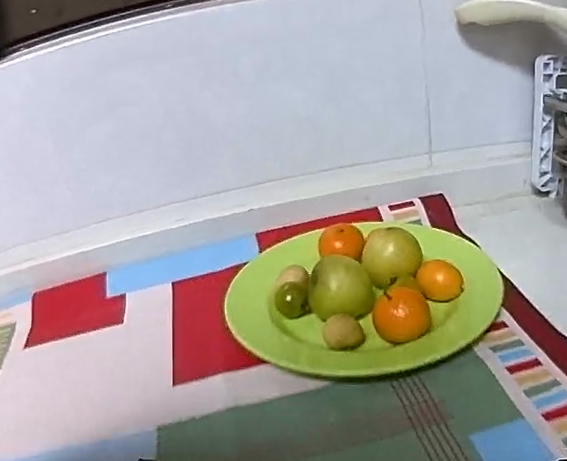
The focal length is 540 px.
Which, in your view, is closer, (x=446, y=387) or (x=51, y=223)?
(x=446, y=387)

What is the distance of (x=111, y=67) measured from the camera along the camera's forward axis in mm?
477

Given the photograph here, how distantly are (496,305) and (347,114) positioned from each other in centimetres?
25.7

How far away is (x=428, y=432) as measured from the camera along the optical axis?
295 millimetres

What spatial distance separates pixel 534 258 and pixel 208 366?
12.01 inches

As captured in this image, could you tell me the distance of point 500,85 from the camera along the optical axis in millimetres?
546

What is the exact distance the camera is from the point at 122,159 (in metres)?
0.514

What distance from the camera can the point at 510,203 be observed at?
1.859ft

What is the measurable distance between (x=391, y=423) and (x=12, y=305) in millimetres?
413

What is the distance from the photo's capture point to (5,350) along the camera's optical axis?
0.458 metres

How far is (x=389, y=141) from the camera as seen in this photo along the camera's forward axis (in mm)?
554

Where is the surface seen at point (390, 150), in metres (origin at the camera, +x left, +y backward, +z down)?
(-0.110, -0.557, -0.086)

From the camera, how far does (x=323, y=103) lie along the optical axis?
1.729ft

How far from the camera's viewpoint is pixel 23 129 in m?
0.482

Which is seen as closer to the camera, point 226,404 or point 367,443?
point 367,443

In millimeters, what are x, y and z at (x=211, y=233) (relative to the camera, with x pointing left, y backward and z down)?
(72, -541, 2)

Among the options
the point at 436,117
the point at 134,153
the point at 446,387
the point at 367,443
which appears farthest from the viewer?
the point at 436,117

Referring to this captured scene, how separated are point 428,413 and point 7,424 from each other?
1.038 feet

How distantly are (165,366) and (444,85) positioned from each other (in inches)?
15.37

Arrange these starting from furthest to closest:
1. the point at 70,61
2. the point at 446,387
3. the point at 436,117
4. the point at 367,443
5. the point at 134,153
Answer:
the point at 436,117, the point at 134,153, the point at 70,61, the point at 446,387, the point at 367,443

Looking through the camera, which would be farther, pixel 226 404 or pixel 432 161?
pixel 432 161

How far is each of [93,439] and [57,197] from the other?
0.886ft

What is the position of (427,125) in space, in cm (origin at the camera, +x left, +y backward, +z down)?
(-15.0, -55.3, -11.5)
